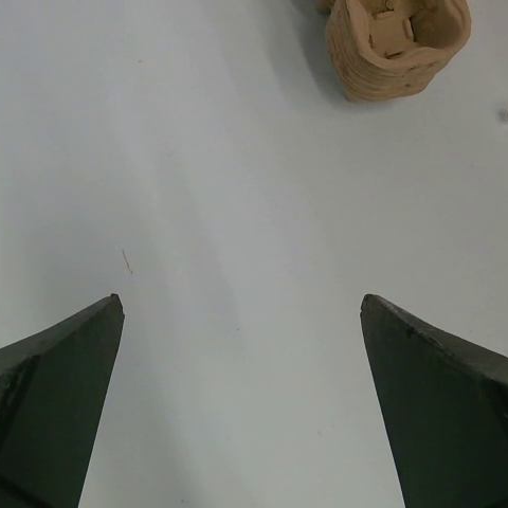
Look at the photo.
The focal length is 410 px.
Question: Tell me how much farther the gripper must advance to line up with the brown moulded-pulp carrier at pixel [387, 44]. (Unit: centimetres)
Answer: about 32.0cm

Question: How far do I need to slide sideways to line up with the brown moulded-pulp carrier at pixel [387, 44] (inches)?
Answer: 5.5in right

